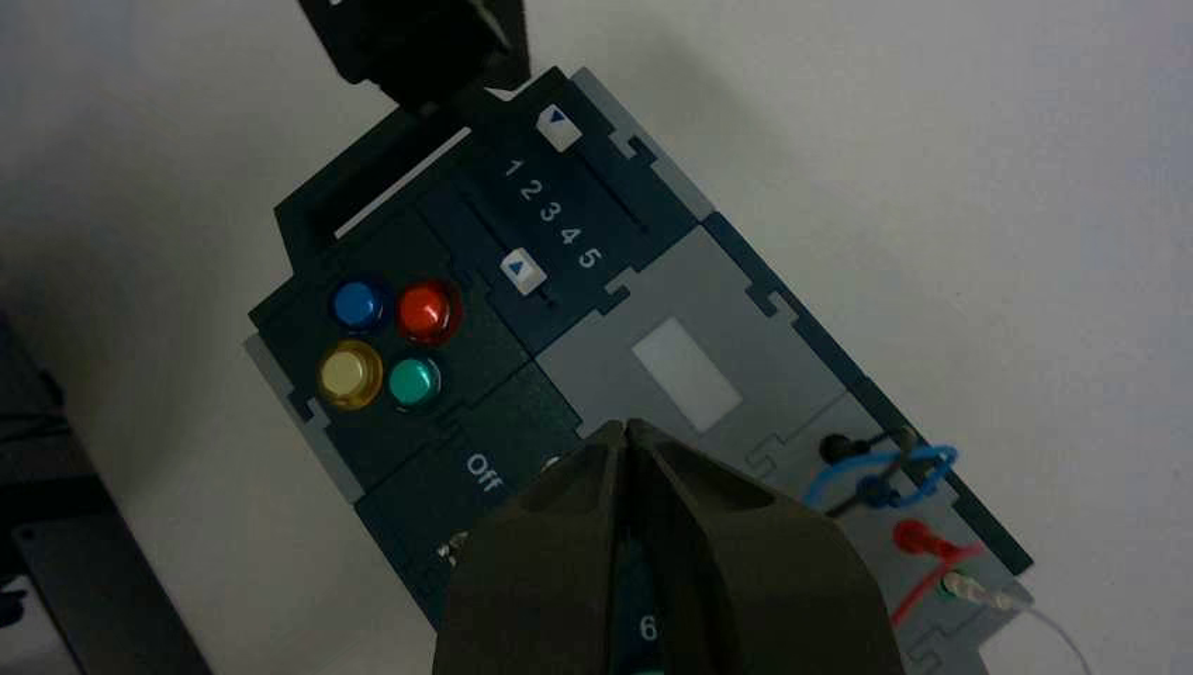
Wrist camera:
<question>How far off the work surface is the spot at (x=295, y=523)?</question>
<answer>0.0 cm.</answer>
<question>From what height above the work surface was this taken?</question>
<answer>35.6 cm.</answer>
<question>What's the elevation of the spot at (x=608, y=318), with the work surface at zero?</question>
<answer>8.6 cm.</answer>
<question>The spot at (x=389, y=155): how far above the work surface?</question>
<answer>8.2 cm.</answer>
